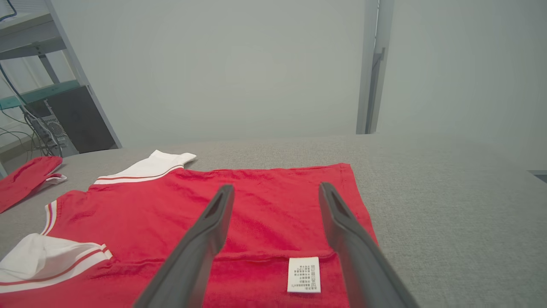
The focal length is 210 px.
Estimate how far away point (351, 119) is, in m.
0.702
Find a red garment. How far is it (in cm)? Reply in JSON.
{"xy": [273, 214], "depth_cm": 24.5}
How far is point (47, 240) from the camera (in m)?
0.223
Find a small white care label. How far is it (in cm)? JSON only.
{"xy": [303, 274], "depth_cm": 17.5}
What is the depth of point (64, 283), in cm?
19.7
